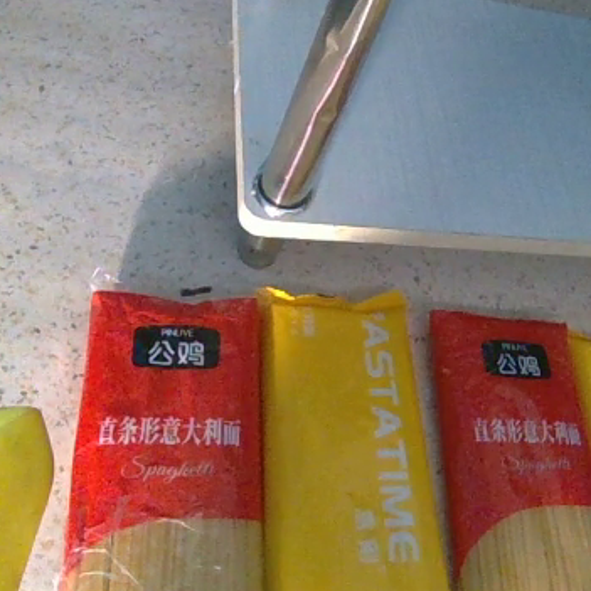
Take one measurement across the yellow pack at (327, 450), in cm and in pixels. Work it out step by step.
Real size ≈ 7.9 cm
Endpoints: (265, 451), (425, 449)
Apparent size = √((425 − 265)² + (451 − 449)²) = 160 px
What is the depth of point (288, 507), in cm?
29.0
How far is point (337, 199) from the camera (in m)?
0.335
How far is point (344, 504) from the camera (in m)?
0.294
